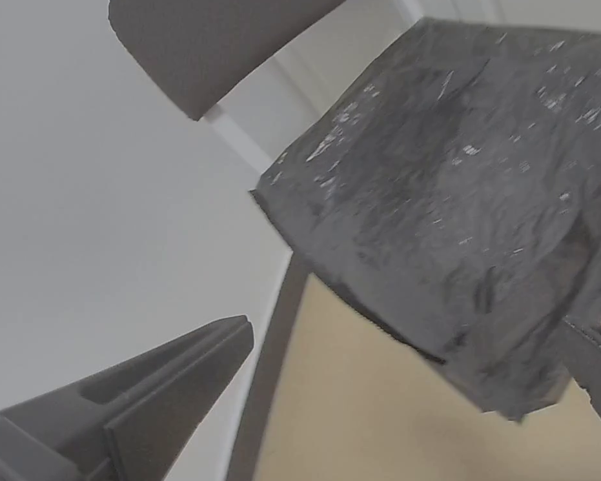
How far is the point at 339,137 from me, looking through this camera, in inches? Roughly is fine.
Roughly 16in
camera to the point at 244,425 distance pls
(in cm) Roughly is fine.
Roughly 83cm
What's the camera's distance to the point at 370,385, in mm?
Roughly 744mm
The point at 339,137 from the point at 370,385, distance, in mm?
Roughly 582mm
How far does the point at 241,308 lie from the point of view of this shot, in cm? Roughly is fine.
Roughly 86cm
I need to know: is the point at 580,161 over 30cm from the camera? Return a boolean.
False
